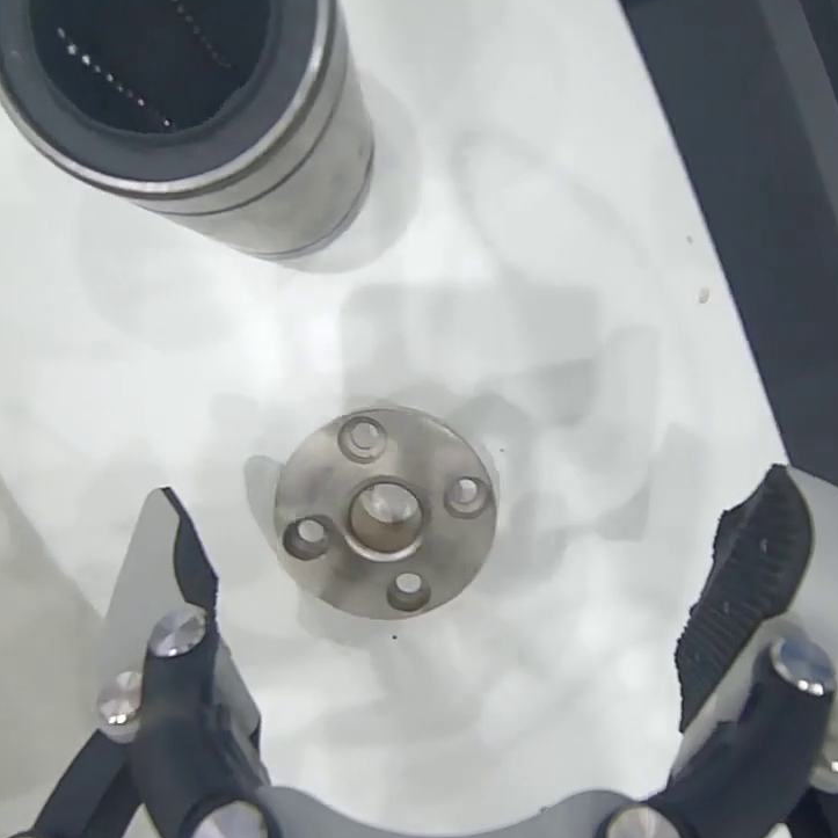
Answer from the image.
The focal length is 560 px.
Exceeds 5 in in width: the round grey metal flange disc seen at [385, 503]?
no
